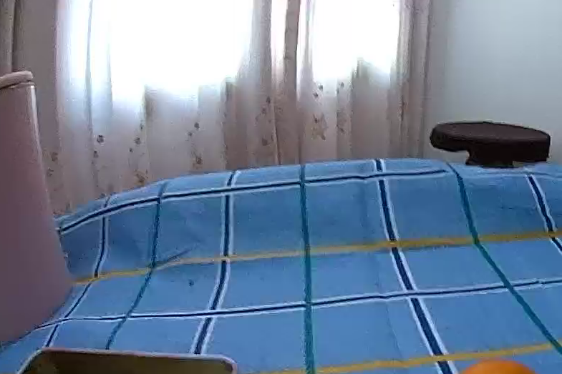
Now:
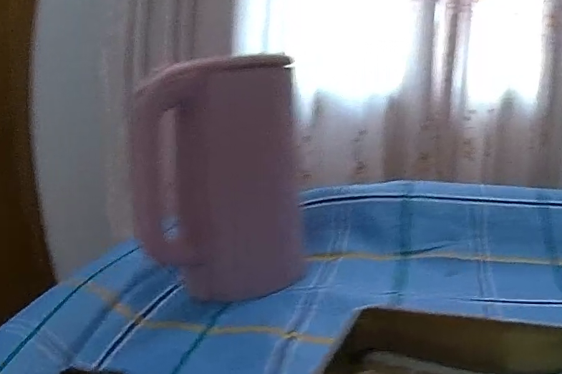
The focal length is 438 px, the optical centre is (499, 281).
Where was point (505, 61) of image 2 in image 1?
[357, 32]
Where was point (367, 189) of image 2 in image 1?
[128, 196]
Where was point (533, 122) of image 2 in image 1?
[390, 92]
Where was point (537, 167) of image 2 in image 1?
[398, 138]
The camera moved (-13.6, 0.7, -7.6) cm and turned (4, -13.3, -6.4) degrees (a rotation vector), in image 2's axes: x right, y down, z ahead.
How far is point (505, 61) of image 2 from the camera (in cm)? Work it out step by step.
In image 1: (357, 32)
Lens distortion: too large to triangulate
Depth ≈ 191.6 cm
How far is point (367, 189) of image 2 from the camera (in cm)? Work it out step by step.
In image 1: (128, 196)
Lens distortion: too large to triangulate
Depth ≈ 48.8 cm
